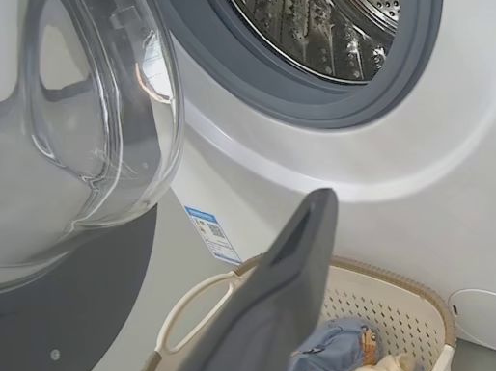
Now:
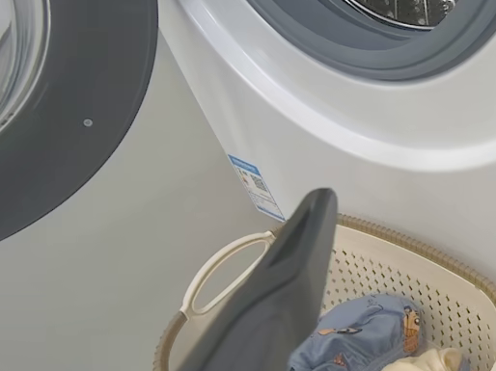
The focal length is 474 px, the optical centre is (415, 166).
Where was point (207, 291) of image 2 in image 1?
[180, 330]
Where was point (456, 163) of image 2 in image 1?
[394, 192]
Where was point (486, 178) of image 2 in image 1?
[420, 203]
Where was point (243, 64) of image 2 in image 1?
[199, 122]
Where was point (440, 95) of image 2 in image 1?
[376, 138]
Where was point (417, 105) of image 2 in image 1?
[357, 147]
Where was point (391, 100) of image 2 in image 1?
[335, 145]
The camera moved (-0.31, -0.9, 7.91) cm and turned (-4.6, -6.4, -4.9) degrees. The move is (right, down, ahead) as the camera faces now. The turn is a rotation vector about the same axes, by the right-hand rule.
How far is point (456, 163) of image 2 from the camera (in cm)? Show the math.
Match in image 1: (394, 192)
Lens distortion: small
With the camera's turn undone = (394, 192) rotated by (4.6, 6.4, 4.9) degrees = (446, 154)
Shift in x = 446 - 456 = -10 px
Pixels from centre = 446 - 415 = 31 px
Depth = (focal length · move right - pixels from centre · move ahead) / shift = (474 · (-0.31) - 31 · 7.91) / (-10) = (-146.94 - 245.21) / (-10) = -392.15 / (-10) = 39.2 cm
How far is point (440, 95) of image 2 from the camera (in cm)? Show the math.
Match in image 1: (376, 138)
Lens distortion: small
With the camera's turn undone = (376, 138) rotated by (4.6, 6.4, 4.9) degrees = (433, 99)
Shift in x = 433 - 440 = -7 px, too small to triangulate
Estimated depth ≈ 38.3 cm
